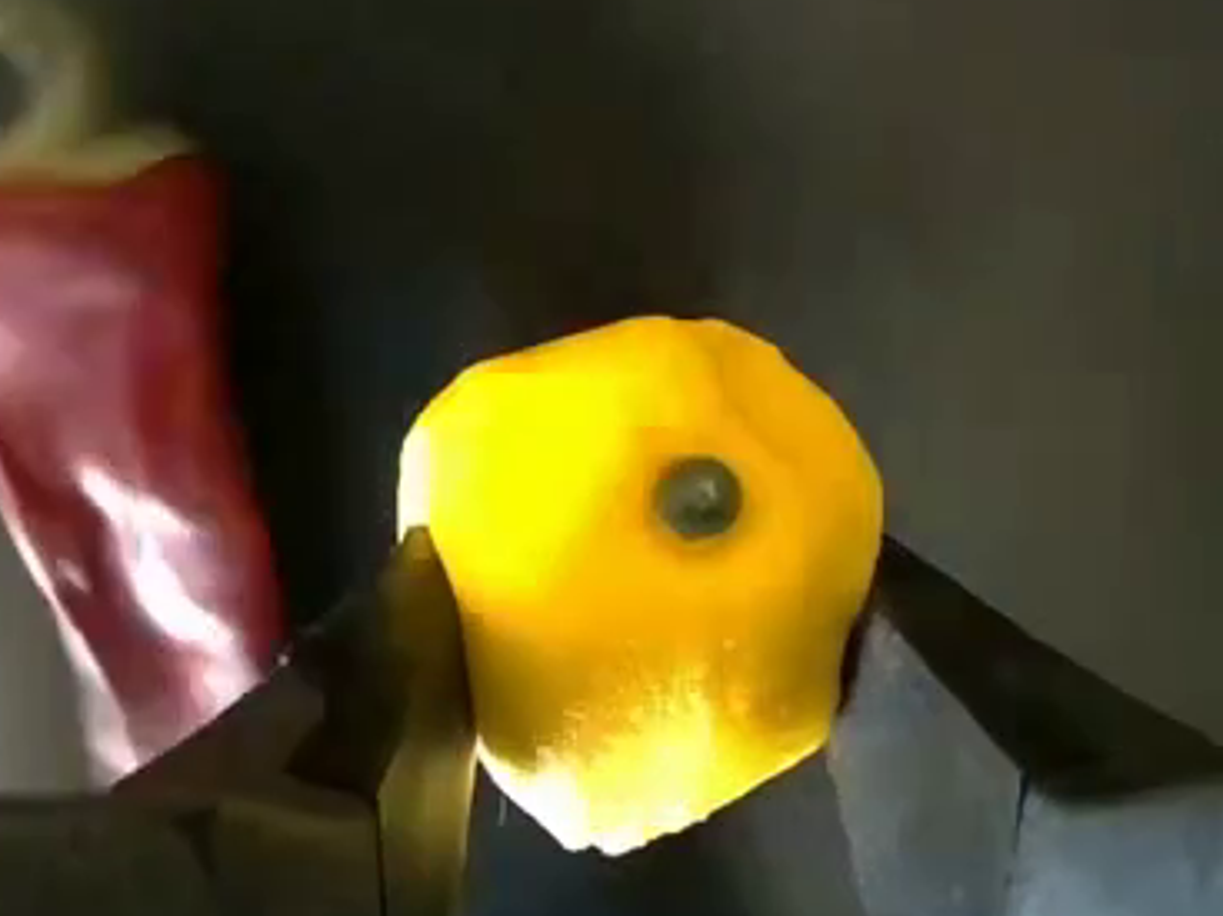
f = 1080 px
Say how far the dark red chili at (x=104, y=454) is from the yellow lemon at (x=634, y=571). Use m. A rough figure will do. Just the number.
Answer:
0.08
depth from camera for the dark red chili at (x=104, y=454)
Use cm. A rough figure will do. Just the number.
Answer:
14
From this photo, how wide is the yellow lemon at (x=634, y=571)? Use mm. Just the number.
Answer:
36
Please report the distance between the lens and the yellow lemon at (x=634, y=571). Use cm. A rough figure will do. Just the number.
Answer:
8
